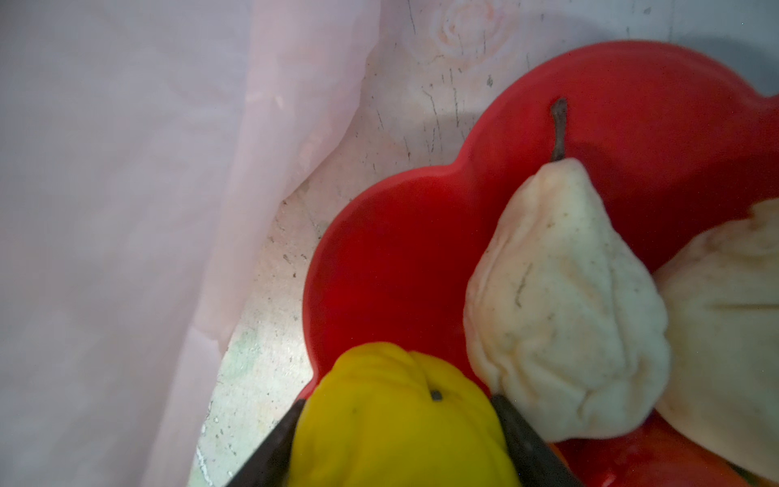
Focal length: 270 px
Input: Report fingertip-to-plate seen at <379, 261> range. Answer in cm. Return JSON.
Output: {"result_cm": 4.9}
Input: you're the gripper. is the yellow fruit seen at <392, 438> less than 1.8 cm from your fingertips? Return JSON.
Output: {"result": false}
